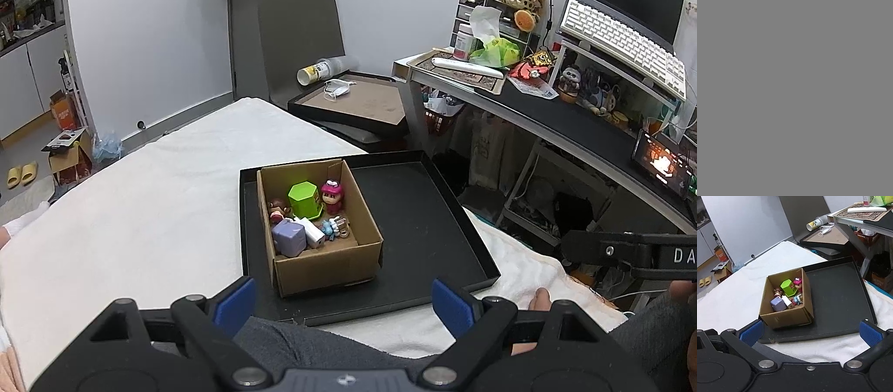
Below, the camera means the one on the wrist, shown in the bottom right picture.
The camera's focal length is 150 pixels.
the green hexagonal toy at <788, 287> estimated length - 7.5 centimeters
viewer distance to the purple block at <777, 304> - 54.5 centimeters
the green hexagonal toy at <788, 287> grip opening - 5.1 centimeters
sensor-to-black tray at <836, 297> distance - 57.3 centimeters
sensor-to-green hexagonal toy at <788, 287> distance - 58.9 centimeters
